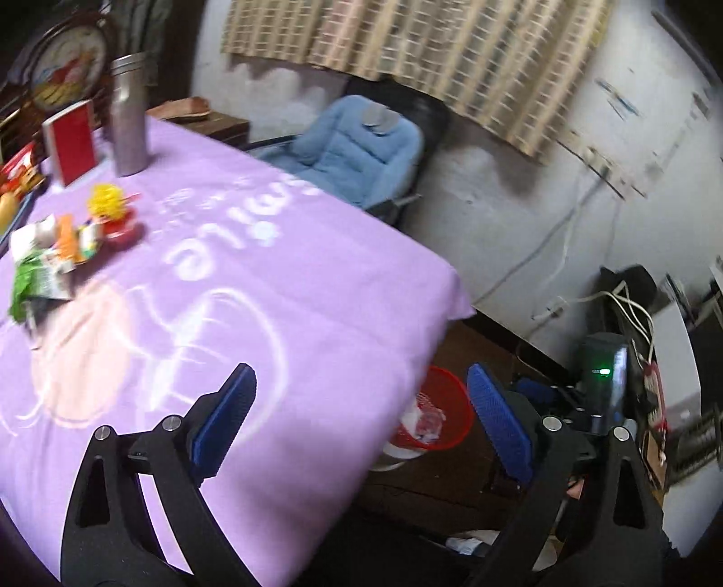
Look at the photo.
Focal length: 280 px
* **purple tablecloth in frame:** Yep
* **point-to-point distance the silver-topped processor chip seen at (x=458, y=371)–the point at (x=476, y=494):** No silver-topped processor chip in this image
* **pixel of the blue padded chair:** (x=348, y=154)
